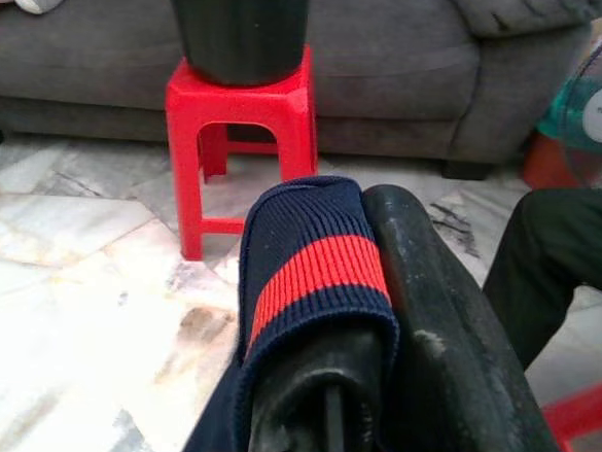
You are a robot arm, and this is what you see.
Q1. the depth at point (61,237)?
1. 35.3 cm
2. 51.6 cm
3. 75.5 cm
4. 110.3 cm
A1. 4

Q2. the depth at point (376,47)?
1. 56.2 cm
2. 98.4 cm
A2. 2

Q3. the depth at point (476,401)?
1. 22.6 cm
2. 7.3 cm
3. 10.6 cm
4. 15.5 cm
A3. 2

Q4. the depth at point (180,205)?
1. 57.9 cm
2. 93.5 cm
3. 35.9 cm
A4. 2

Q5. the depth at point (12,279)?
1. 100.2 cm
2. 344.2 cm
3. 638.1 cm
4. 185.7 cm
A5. 1

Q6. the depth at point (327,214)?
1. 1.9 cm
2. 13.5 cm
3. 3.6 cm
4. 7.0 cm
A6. 4

